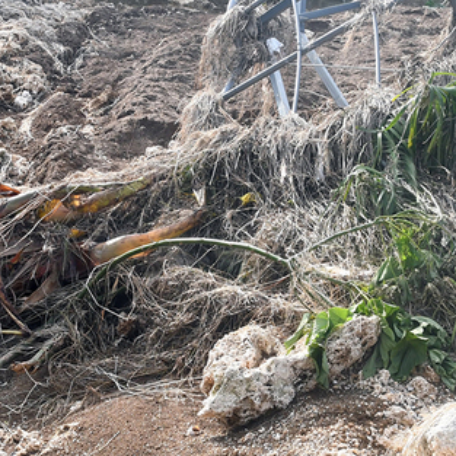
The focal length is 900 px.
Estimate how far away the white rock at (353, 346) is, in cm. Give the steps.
Edges: (327, 359), (380, 321)
Physical span ~ 22.2 cm
Span in pixels = sqrt((380 - 327)**2 + (359 - 321)**2) = 65 px
Distance from the camera = focal length * physical span / span in pixels = 900 * 22.2 / 65 = 307.4 cm
